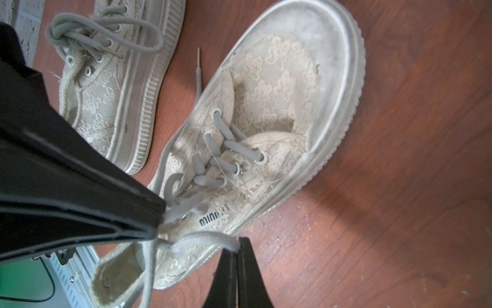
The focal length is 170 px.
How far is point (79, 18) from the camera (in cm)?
13.4
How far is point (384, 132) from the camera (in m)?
0.115
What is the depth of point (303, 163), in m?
0.099
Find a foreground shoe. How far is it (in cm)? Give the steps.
Pixel: (262, 132)
Edges: (181, 126), (286, 197)
Size in the image = √((286 − 181)² + (197 − 126)²) = 127 px
Actual size ≈ 8.8 cm
Depth = focal length × actual size ÷ size in the image = 170 × 8.8 ÷ 127 = 11.8 cm
